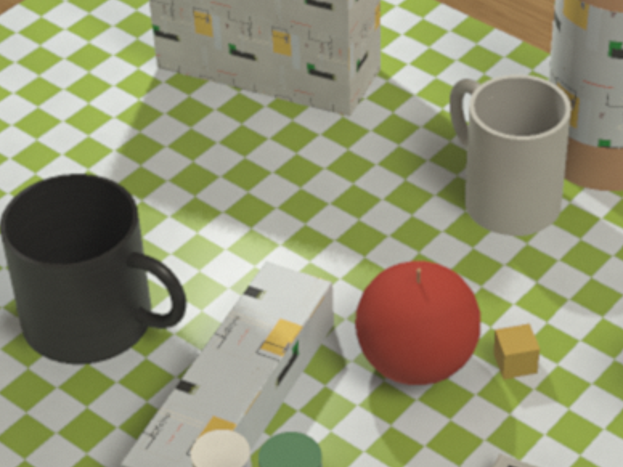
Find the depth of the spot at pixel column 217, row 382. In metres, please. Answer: The spot at pixel column 217, row 382 sits about 1.040 m away.
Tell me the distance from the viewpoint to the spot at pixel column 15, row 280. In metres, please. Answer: Looks like 1.080 m.
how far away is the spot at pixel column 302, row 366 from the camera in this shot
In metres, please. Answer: Around 1.093 m.
